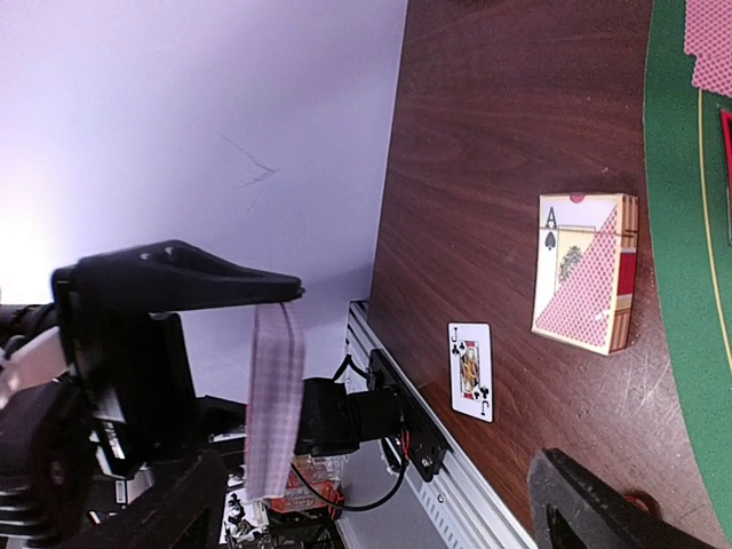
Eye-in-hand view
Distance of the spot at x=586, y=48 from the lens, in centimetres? The spot at x=586, y=48 sits about 20.2 cm away.
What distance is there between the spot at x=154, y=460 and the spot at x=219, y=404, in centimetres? Approximately 5.4 cm.
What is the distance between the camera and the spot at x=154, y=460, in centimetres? 13.7 cm from the camera.
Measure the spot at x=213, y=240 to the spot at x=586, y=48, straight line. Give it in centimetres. Roughly 50.3 cm.
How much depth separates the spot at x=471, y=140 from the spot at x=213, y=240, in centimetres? The spot at x=213, y=240 sits 19.5 cm further back.
